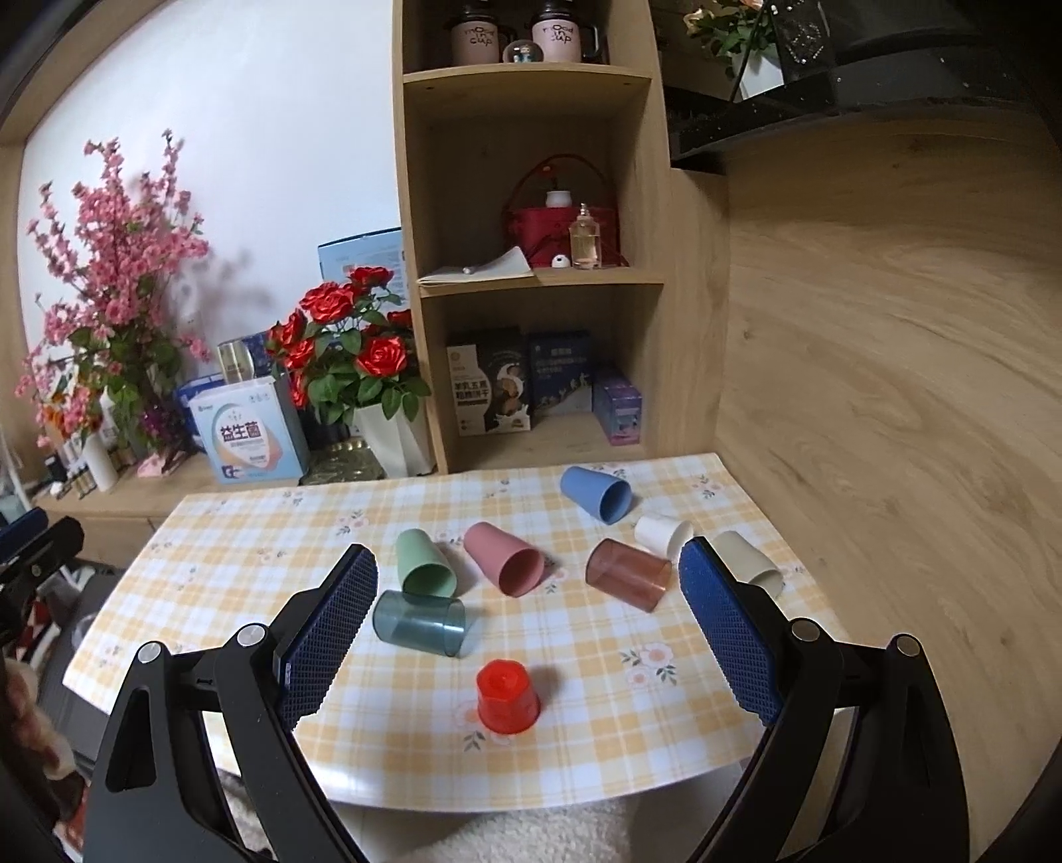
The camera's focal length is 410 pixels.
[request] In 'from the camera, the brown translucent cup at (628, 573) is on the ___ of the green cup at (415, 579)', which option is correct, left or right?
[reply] right
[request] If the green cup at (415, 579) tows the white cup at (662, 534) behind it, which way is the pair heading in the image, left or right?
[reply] left
